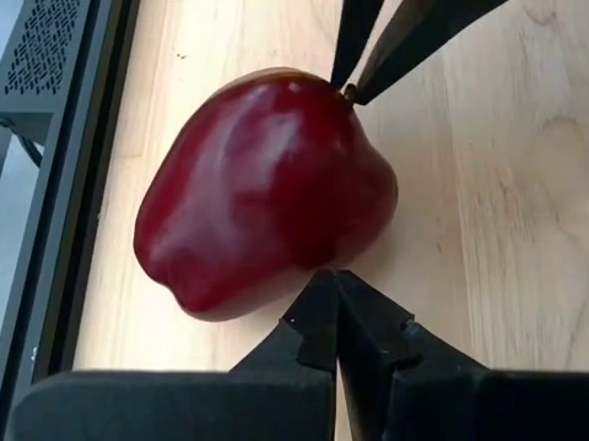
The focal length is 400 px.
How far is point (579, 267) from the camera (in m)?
0.138
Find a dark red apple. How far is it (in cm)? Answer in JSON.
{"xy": [269, 201], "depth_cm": 10.8}
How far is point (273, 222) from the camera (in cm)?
10.9
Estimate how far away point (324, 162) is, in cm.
10.8
